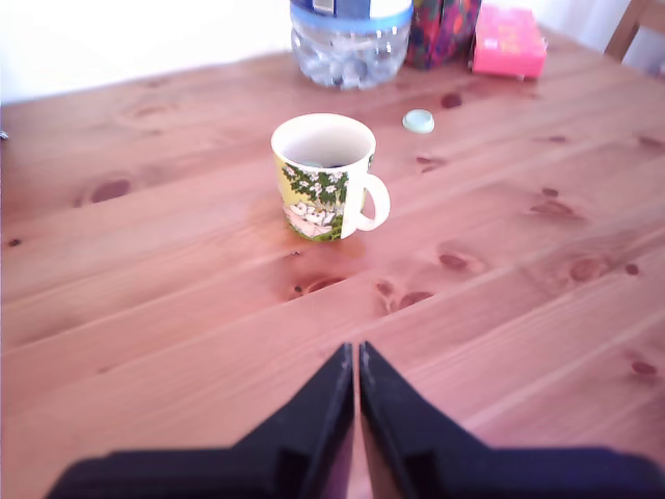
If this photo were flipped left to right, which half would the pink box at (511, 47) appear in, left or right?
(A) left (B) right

(A)

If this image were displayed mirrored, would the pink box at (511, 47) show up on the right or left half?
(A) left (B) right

(A)

